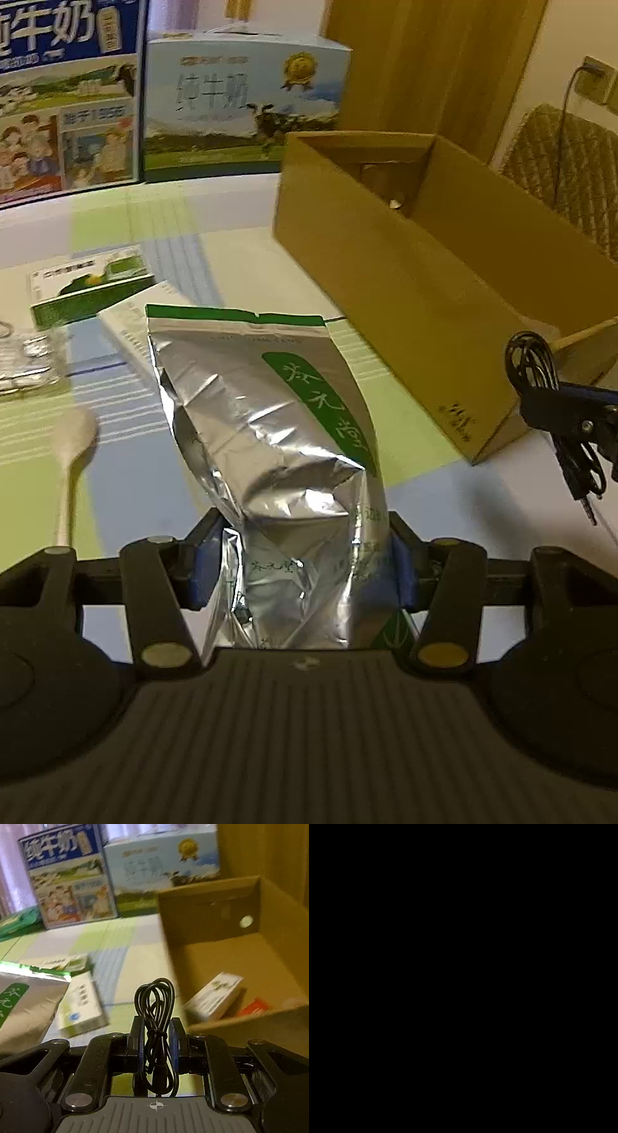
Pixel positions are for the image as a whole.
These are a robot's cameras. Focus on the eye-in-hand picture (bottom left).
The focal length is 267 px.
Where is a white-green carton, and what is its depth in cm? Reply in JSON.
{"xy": [215, 994], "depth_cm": 35.5}
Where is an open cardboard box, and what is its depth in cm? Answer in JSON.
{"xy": [280, 1016], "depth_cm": 20.8}
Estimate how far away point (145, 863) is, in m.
0.617
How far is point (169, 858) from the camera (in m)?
0.607
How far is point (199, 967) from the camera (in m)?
0.486
